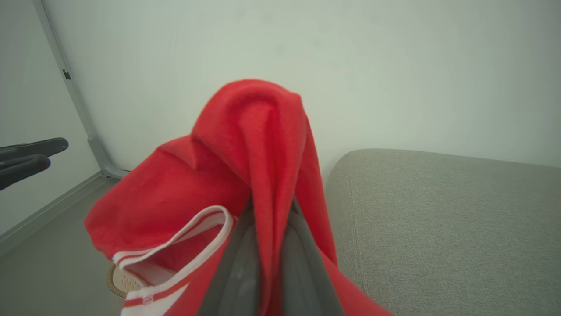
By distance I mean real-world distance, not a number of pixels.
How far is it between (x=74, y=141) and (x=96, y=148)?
80mm

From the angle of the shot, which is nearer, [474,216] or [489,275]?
[489,275]

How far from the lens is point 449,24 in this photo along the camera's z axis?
456 mm

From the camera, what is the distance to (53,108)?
725 mm

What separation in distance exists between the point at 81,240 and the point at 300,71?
0.922 meters

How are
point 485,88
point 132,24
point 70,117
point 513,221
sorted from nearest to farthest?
point 513,221
point 485,88
point 132,24
point 70,117

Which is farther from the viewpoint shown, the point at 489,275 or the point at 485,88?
the point at 485,88

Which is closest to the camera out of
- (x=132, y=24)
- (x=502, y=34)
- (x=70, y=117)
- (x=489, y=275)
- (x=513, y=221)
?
(x=489, y=275)

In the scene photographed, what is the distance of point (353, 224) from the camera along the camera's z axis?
1.220 ft

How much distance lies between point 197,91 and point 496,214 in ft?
2.606

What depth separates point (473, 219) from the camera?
326 millimetres

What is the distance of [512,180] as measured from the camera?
16.03 inches

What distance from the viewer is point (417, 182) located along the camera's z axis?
41.7 cm

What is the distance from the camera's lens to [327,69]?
568 millimetres

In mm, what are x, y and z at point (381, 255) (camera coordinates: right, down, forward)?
(144, 114, 305)

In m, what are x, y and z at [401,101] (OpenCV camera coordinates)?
(0.321, -0.199, 0.567)

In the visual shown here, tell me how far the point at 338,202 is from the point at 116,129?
3.048ft

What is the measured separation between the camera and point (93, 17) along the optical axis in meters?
0.632

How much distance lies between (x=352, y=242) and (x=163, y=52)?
0.751 m

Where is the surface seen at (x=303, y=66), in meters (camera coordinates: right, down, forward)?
(0.059, -0.297, 0.580)

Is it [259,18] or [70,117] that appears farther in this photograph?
[70,117]

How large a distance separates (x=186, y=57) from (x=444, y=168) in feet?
2.459

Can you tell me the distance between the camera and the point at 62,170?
2.574 feet
